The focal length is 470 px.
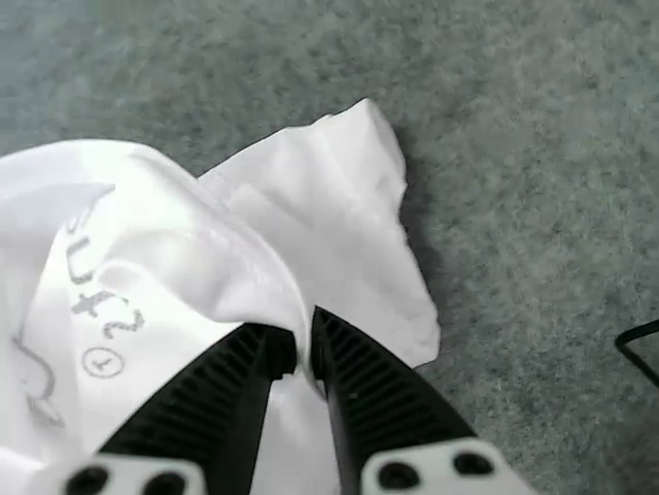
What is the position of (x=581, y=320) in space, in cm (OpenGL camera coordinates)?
(12.3, -3.6, -22.0)

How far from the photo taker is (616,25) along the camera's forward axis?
227 mm

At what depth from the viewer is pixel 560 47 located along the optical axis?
226 mm

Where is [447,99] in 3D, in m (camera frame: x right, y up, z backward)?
(0.063, 0.069, -0.226)

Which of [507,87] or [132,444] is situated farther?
[507,87]

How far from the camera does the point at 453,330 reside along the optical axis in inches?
8.63

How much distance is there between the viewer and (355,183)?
20.3 centimetres

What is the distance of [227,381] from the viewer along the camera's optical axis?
0.328 ft

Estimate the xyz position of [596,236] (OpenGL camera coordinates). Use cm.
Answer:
(13.2, 0.3, -22.3)

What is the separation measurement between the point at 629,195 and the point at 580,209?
2.5 cm

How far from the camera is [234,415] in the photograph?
9.0 centimetres

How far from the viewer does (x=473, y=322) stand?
0.720ft

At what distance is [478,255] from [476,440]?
153 mm

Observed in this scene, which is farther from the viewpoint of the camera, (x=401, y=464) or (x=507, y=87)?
(x=507, y=87)

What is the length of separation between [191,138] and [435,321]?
0.144 meters

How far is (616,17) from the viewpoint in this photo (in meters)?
0.227

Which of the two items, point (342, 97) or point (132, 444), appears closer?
point (132, 444)

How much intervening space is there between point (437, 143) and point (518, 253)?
0.212 ft

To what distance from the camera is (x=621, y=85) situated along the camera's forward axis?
0.742 feet

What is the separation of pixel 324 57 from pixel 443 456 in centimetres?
19.5

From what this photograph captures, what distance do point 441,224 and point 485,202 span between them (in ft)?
0.077
